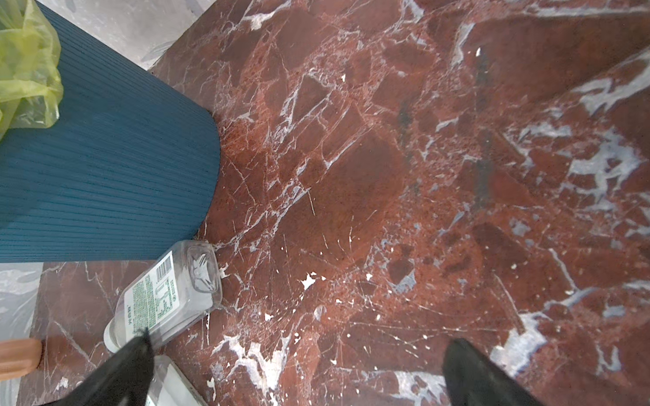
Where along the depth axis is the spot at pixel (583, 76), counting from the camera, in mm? Approx. 174 mm
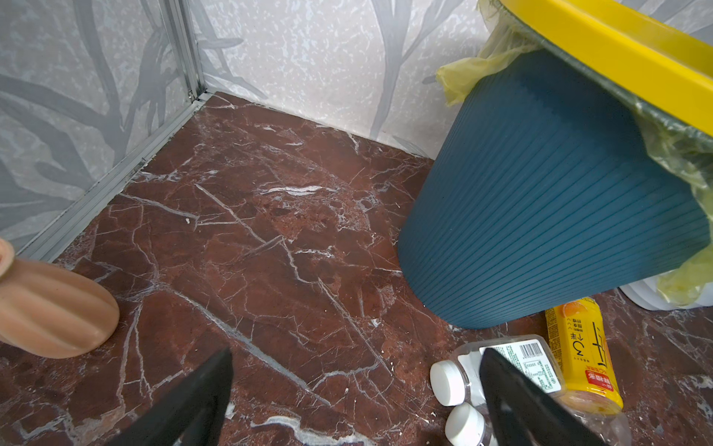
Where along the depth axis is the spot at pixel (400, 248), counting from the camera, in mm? Approx. 382 mm
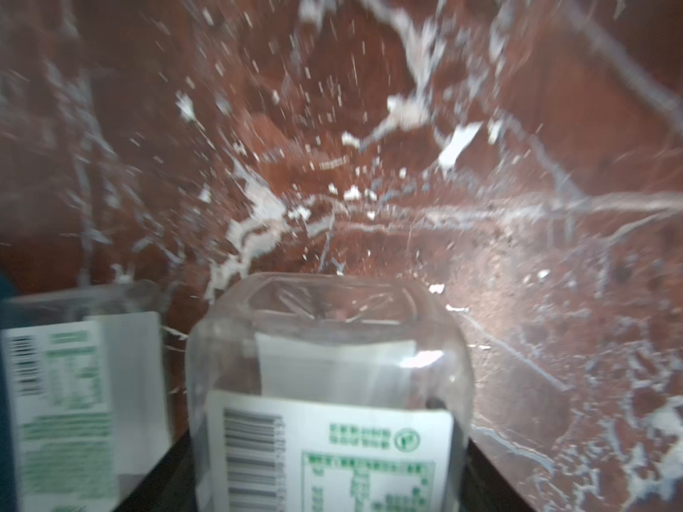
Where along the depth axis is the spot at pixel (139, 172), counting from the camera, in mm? Approx. 168 mm
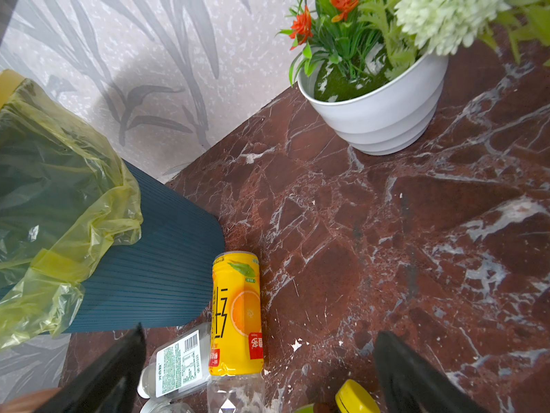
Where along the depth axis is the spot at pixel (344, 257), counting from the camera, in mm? Approx. 273 mm
